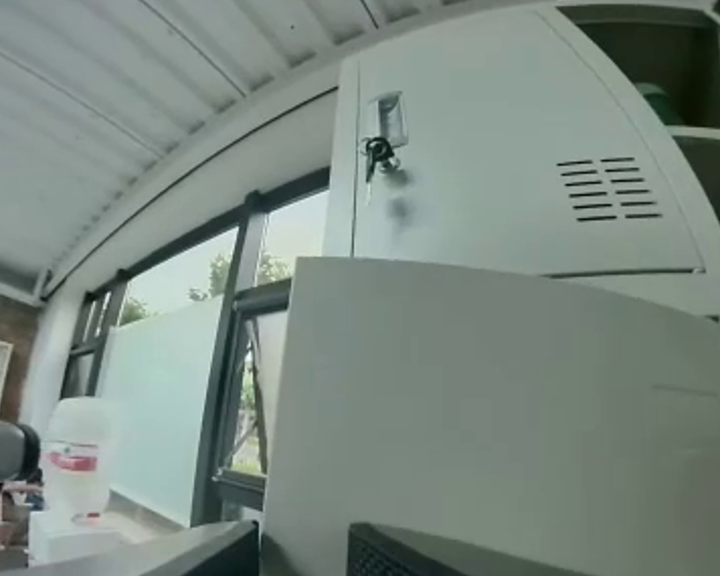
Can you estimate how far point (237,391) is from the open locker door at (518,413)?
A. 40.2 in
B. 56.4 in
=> B
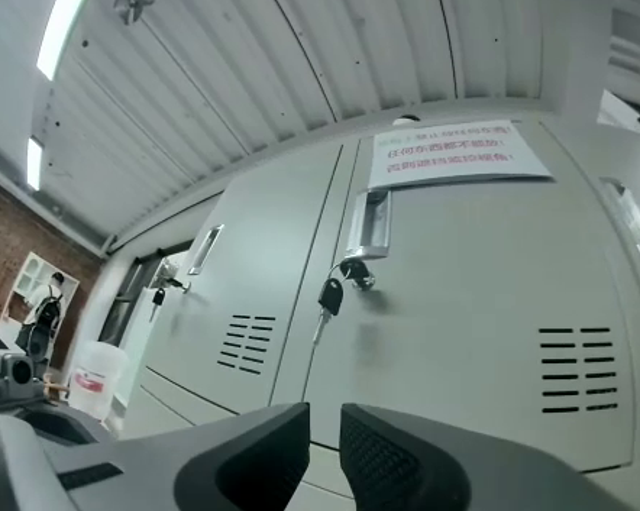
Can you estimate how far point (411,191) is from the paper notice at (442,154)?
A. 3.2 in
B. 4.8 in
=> A
